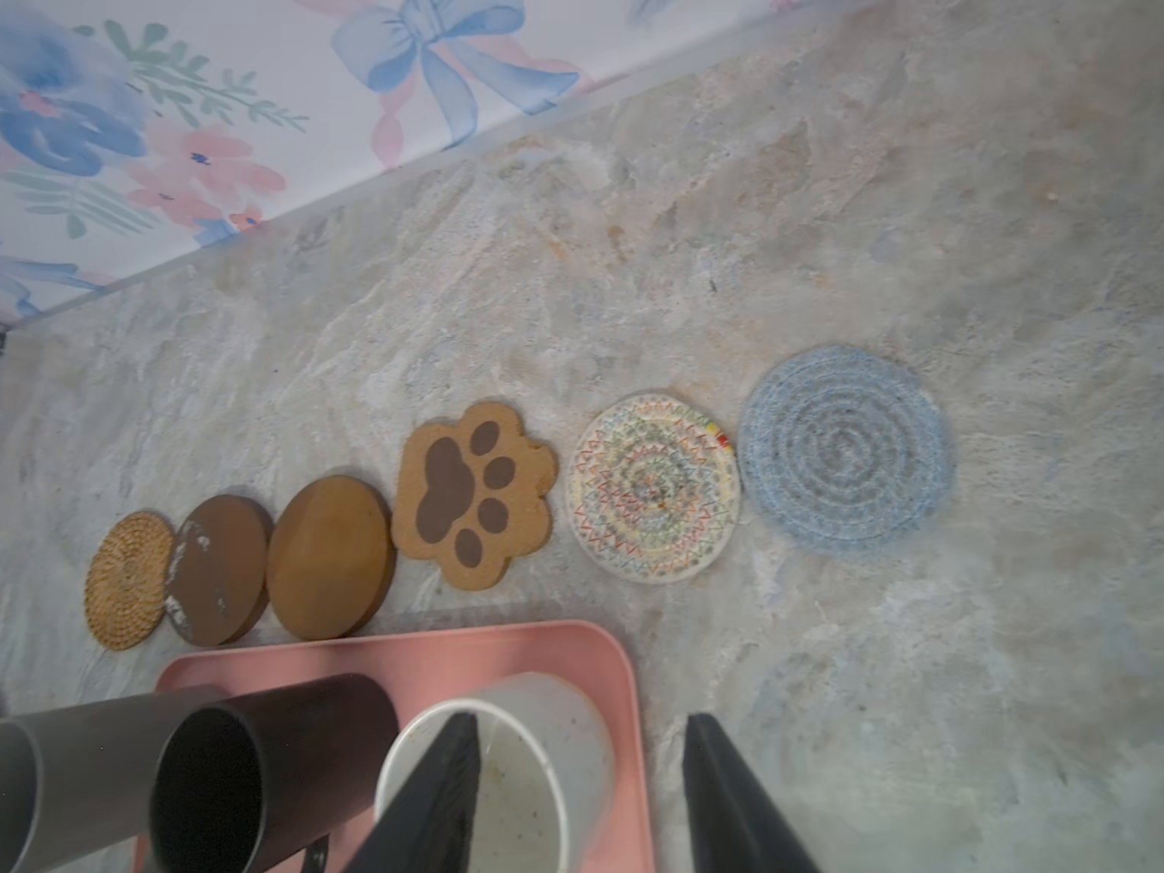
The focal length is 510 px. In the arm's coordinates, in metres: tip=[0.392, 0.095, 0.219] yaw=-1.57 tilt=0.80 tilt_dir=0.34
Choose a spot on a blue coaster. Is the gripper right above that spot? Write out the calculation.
Blue coaster: at (842, 428)
Where the gripper would land: (694, 651)
Gap right in the picture ≈ 0.087 m
Gap up in the picture ≈ 0.108 m
Picture right, in the arm's axes = (cos(yaw), sin(yaw)) = (cos(-1.57), sin(-1.57)) = (0.001, -1.000)
Picture up, in the arm's axes = (-sin(yaw), cos(yaw)) = (1.000, 0.001)
Move = gap right * picture right + gap up * picture up = 0.087 * (0.001, -1.000) + 0.108 * (1.000, 0.001) = (0.108, -0.087) m
Goal = tip + move = (0.392, 0.095) + (0.108, -0.087) = (0.500, 0.008) m
Length of the move = sqrt(0.108^2 + (-0.087)^2) = 0.139 m
Lined up (within 0.02 m)? 0.139 >= 0.02, so no
